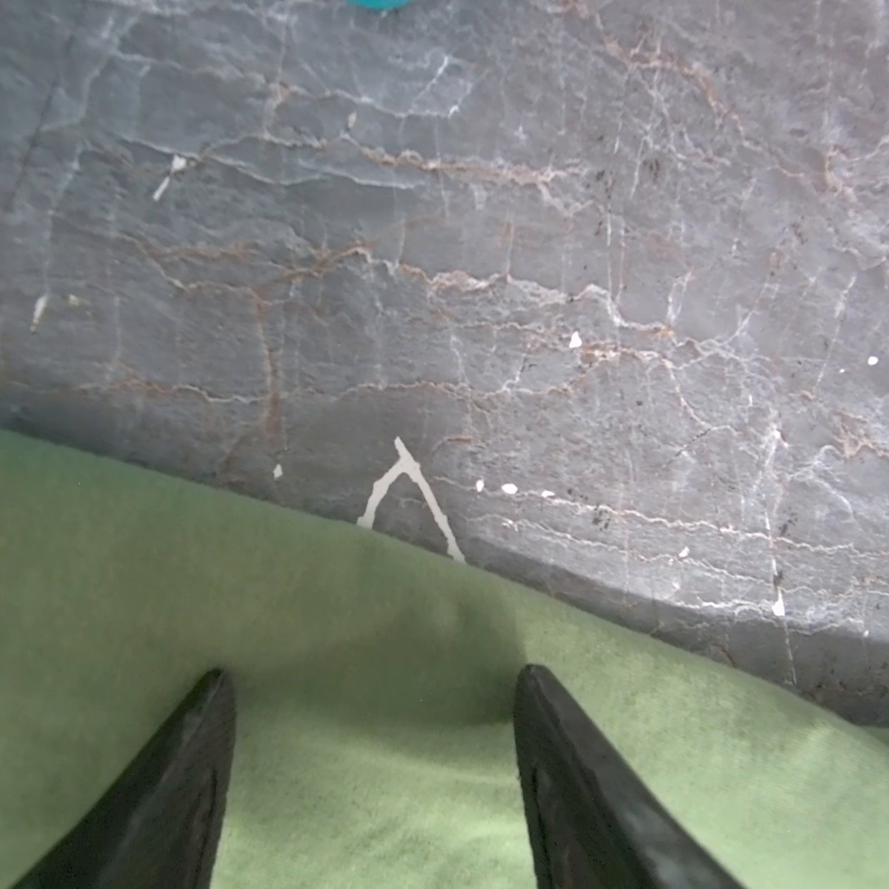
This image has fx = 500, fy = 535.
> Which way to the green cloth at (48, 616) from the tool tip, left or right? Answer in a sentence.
To line up with the green cloth at (48, 616), the gripper must shift left.
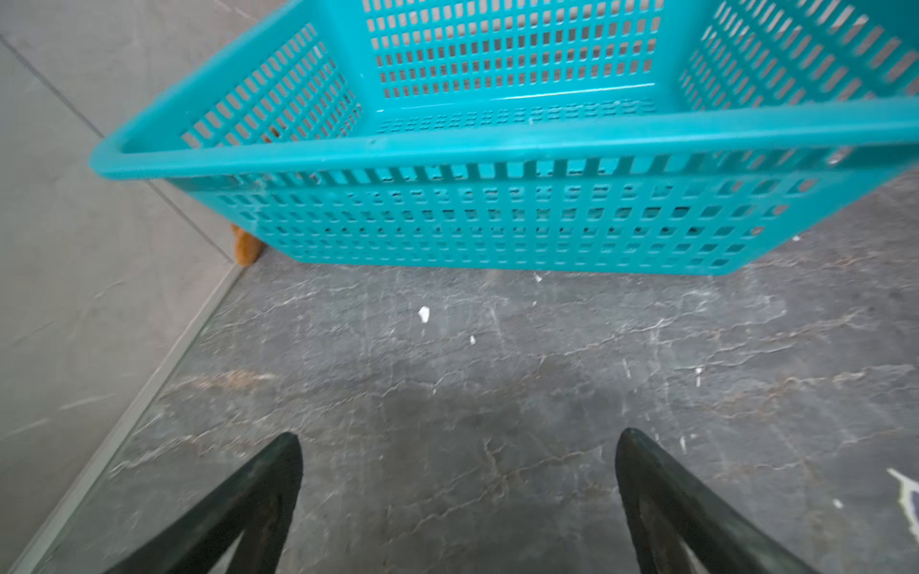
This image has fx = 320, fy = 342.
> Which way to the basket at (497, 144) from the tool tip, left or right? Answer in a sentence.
To line up with the basket at (497, 144), the gripper must shift right.
